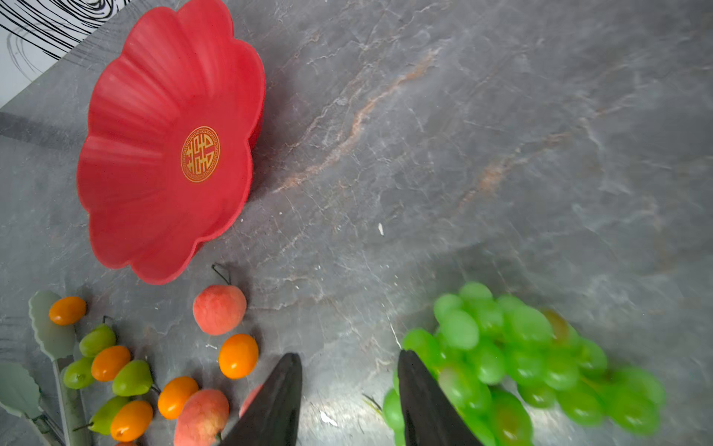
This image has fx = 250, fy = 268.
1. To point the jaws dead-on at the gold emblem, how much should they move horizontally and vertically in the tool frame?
16.8 cm to the left and 3.4 cm up to line up with the gold emblem.
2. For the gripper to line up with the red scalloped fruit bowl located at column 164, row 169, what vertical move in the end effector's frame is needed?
Go 0.6 cm up.
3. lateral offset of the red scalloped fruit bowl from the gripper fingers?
Close to 22.5 cm to the left.
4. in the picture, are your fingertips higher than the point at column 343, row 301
No.
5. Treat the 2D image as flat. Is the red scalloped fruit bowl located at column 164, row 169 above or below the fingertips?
The red scalloped fruit bowl located at column 164, row 169 appears above the fingertips in the 2D image.
